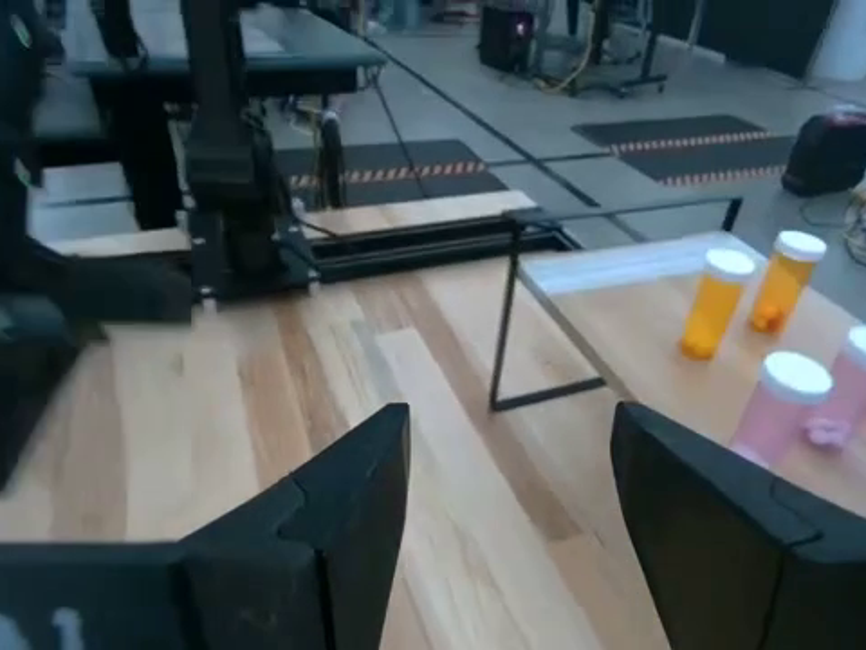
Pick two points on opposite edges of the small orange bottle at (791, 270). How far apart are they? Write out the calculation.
Actual size ≈ 6.4 cm
Endpoints: (771, 333), (804, 234)
Size in pixels = sqrt((804 - 771)^2 + (333 - 234)^2) = 104 px
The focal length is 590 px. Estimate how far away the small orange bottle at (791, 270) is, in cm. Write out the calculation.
Depth = focal length * actual size / size in pixels = 590 * 6.4 / 104 = 36.3 cm
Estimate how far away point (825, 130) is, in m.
2.892
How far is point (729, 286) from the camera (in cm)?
31.8
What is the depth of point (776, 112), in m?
4.298
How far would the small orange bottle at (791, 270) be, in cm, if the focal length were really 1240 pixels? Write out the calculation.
Depth = focal length * actual size / size in pixels = 1240 * 6.4 / 104 = 76.3 cm
